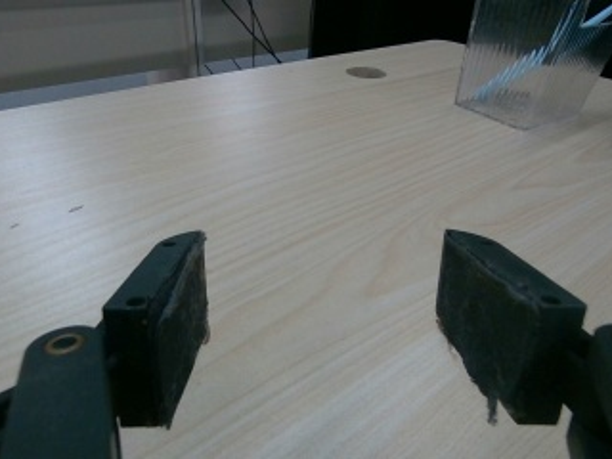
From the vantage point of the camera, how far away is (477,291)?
86mm

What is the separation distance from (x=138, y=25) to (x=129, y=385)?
5.282 ft

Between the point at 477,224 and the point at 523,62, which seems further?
the point at 523,62

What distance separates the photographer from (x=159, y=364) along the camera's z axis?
0.228 feet

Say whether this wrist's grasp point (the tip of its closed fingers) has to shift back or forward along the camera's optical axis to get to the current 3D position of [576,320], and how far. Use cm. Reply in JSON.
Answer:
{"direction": "back", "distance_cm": 4.5}

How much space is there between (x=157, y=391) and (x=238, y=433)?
0.274 feet

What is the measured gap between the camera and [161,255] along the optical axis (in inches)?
3.38

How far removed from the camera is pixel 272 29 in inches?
66.98

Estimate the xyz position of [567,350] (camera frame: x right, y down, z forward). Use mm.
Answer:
(44, 20, 71)

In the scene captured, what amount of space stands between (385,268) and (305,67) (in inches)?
14.47

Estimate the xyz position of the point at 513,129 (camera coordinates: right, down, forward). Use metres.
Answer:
(0.185, -0.090, 0.377)

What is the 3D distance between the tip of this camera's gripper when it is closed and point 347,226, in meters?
0.131

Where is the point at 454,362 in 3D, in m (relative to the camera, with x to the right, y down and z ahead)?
(0.060, 0.054, 0.172)

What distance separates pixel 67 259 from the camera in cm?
20.6

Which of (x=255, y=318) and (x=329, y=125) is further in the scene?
(x=329, y=125)

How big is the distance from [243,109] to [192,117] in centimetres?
4.9

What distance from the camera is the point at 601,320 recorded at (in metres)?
0.196

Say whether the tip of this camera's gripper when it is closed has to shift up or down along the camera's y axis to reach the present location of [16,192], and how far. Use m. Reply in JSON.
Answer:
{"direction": "up", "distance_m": 0.031}

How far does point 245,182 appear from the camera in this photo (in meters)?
0.277

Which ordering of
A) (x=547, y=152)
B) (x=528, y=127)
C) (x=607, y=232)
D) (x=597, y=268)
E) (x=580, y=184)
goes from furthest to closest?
(x=528, y=127)
(x=547, y=152)
(x=580, y=184)
(x=607, y=232)
(x=597, y=268)

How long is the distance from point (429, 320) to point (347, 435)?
6.8 cm

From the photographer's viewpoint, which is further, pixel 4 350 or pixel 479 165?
pixel 479 165

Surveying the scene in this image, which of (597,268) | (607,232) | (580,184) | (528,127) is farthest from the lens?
(528,127)

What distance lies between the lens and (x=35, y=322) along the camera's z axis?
17.3 cm

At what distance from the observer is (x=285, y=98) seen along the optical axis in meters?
0.415

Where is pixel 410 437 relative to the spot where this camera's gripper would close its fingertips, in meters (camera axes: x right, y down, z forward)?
(0.031, 0.065, 0.031)

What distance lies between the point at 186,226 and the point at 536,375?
0.645 ft
